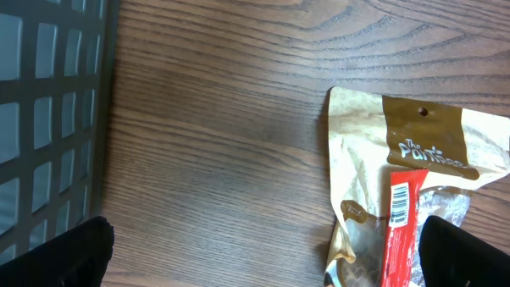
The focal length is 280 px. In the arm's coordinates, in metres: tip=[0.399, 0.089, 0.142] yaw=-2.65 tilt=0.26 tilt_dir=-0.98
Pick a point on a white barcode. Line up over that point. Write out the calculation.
White barcode: pixel (399, 190)
Spot straight below the gripper: (263, 140)
Offset right in the image ≈ 0.102 m
Offset up in the image ≈ -0.027 m
Image right, in the arm's axes = (cos(yaw), sin(yaw)) = (cos(-2.65), sin(-2.65)) = (-0.882, -0.472)
Image up, in the arm's axes = (-sin(yaw), cos(yaw)) = (0.472, -0.882)
Move = offset right · image right + offset up · image up = 0.102 · (-0.882, -0.472) + (-0.027) · (0.472, -0.882) = (-0.103, -0.024) m
Goal = tip + move = (0.399, 0.089) + (-0.103, -0.024) = (0.296, 0.065) m
Length of the move = √((-0.103)² + (-0.024)²) = 0.106 m
Already lined up (within 0.02 m)? 0.106 ≥ 0.02, so no
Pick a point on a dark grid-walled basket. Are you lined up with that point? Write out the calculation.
Dark grid-walled basket: pixel (52, 19)
Spot straight below the gripper: (263, 140)
Offset right in the image ≈ -0.106 m
Offset up in the image ≈ 0.082 m
Image right, in the arm's axes = (cos(yaw), sin(yaw)) = (cos(-2.65), sin(-2.65)) = (-0.882, -0.472)
Image up, in the arm's axes = (-sin(yaw), cos(yaw)) = (0.472, -0.882)
Move = offset right · image right + offset up · image up = -0.106 · (-0.882, -0.472) + 0.082 · (0.472, -0.882) = (0.132, -0.022) m
Goal = tip + move = (0.399, 0.089) + (0.132, -0.022) = (0.531, 0.067) m
Length of the move = √(0.132² + (-0.022)²) = 0.134 m
Lined up (within 0.02 m)? 0.134 ≥ 0.02, so no
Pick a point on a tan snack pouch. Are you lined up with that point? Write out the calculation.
Tan snack pouch: pixel (393, 134)
Spot straight below the gripper: (263, 140)
Offset right in the image ≈ 0.101 m
Offset up in the image ≈ 0.011 m
Image right, in the arm's axes = (cos(yaw), sin(yaw)) = (cos(-2.65), sin(-2.65)) = (-0.882, -0.472)
Image up, in the arm's axes = (-sin(yaw), cos(yaw)) = (0.472, -0.882)
Move = offset right · image right + offset up · image up = 0.101 · (-0.882, -0.472) + 0.011 · (0.472, -0.882) = (-0.084, -0.057) m
Goal = tip + move = (0.399, 0.089) + (-0.084, -0.057) = (0.315, 0.032) m
Length of the move = √((-0.084)² + (-0.057)²) = 0.102 m
Lined up (within 0.02 m)? 0.102 ≥ 0.02, so no
